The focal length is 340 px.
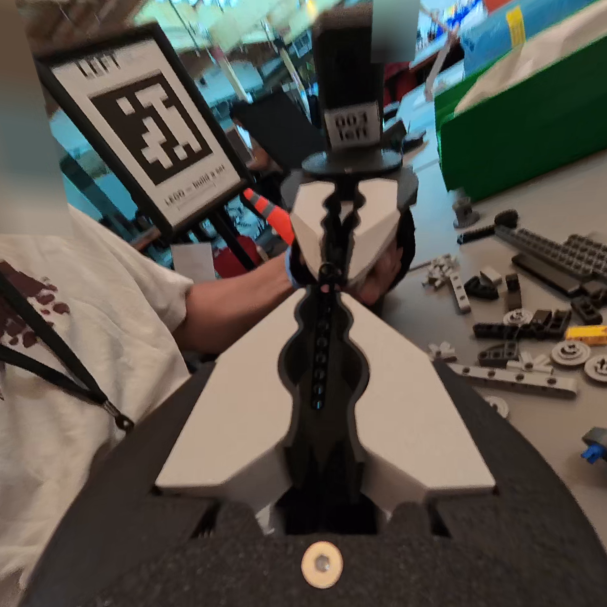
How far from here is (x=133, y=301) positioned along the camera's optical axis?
398 millimetres

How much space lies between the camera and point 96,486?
0.06m

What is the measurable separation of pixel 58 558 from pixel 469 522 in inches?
2.66

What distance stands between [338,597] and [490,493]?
0.112 feet

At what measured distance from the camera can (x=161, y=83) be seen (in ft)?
2.22

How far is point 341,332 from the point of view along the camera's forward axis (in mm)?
129

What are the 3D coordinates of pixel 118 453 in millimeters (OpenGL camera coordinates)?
(-38, -32, -71)

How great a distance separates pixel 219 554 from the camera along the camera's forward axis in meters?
0.05

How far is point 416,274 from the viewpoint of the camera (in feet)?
1.16

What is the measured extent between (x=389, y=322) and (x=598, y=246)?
16.6 centimetres

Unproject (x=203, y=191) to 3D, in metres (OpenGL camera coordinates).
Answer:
(-0.193, 0.216, -0.715)

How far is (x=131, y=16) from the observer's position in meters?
4.79

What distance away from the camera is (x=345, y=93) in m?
0.24

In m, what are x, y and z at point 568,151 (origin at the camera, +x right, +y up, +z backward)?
(0.280, 0.157, -0.349)

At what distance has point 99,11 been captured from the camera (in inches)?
183.39
